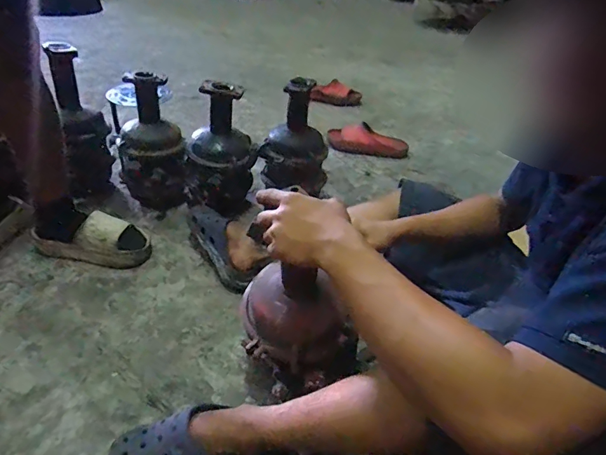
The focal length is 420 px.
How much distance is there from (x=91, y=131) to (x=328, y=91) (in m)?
0.942

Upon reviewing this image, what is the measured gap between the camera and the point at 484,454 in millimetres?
335

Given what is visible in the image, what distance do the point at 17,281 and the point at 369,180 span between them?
0.936m

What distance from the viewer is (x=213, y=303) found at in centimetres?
88.4

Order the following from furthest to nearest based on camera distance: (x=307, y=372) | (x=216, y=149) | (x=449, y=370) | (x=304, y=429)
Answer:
(x=216, y=149) > (x=307, y=372) > (x=304, y=429) > (x=449, y=370)

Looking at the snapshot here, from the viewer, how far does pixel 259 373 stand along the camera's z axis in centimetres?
75.5

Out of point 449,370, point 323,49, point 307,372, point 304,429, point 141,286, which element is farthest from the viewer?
point 323,49

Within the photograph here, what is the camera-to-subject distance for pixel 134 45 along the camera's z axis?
215.6 centimetres

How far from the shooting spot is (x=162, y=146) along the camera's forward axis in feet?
3.465

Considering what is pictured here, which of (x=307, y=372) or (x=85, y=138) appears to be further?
(x=85, y=138)

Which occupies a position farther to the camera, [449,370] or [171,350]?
[171,350]

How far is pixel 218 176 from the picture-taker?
1039 millimetres

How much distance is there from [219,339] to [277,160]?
1.510 feet

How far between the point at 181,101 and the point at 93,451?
1.356 metres

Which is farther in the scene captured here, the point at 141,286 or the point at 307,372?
the point at 141,286

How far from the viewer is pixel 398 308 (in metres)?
0.379

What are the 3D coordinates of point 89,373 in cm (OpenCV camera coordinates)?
(-37.8, 25.9, 74.0)

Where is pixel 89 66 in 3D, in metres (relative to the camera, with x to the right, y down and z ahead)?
(-1.034, -0.781, 2.031)

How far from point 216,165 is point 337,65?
1334 mm

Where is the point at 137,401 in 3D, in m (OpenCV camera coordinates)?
(-0.270, 0.285, 0.684)

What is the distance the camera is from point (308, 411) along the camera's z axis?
0.494m

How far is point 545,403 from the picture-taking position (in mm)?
310

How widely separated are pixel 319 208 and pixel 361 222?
0.875ft
